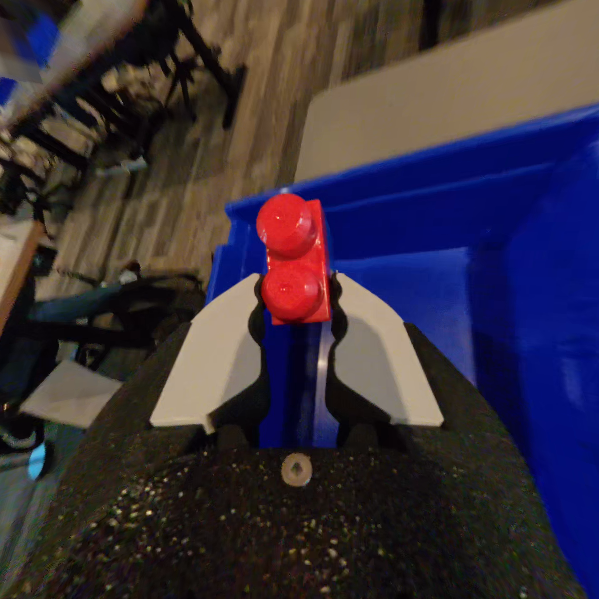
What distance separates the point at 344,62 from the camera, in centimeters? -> 145 cm
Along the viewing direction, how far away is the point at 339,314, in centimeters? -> 10 cm
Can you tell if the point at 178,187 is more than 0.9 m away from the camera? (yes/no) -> Yes
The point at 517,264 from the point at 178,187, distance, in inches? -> 87 in
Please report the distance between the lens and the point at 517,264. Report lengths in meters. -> 0.18 m
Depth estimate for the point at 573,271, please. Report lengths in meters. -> 0.12 m
